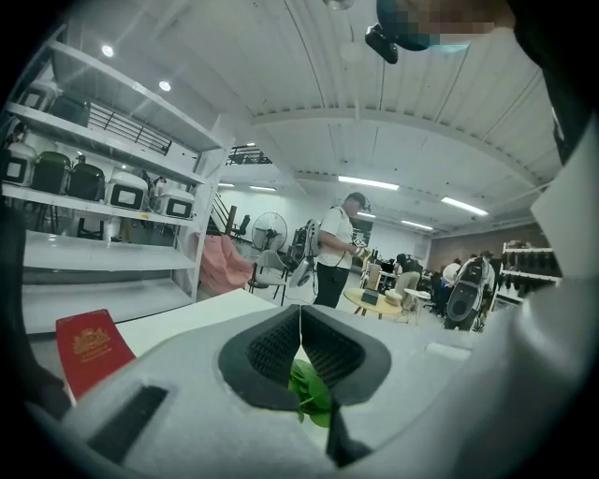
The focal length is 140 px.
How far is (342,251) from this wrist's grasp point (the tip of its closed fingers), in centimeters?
130.0

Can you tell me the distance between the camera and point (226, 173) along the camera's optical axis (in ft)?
15.331

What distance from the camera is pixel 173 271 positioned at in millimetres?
1469

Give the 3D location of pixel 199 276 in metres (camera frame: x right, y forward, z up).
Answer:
(-1.247, 1.523, -0.509)

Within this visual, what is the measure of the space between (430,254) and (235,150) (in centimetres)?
813.6

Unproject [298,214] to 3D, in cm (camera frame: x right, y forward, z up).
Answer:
(-3.3, 448.4, 68.9)

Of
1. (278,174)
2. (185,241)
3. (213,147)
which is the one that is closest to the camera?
(213,147)

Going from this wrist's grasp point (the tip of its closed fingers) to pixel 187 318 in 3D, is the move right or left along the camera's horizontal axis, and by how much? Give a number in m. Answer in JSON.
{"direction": "left", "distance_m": 0.403}

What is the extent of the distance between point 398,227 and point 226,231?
570.7 cm

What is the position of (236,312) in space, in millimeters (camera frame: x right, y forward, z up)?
(-267, 527, -328)

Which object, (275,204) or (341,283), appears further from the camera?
(275,204)

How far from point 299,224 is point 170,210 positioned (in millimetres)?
3701

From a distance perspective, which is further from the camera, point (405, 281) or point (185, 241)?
point (405, 281)

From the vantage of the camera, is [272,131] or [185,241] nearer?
[185,241]

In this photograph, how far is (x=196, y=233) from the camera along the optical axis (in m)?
1.542

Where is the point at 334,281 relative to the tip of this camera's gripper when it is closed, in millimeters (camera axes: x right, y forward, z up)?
(342, 1219, -392)

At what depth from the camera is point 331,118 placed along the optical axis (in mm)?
1443

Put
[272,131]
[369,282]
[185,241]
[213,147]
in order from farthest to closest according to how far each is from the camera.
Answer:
[369,282] → [272,131] → [185,241] → [213,147]

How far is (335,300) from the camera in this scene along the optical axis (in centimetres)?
135.5

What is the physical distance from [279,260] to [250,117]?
2.384 metres

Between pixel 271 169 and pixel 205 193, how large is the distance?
3.064 meters

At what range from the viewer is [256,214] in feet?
16.070

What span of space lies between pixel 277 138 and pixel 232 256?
7.644 feet

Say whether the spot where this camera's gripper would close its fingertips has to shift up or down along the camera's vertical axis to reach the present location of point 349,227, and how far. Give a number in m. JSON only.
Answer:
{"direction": "up", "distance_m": 0.139}

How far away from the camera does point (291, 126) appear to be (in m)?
2.007

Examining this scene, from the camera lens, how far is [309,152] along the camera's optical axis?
8.741ft

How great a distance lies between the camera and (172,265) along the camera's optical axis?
3.336 feet
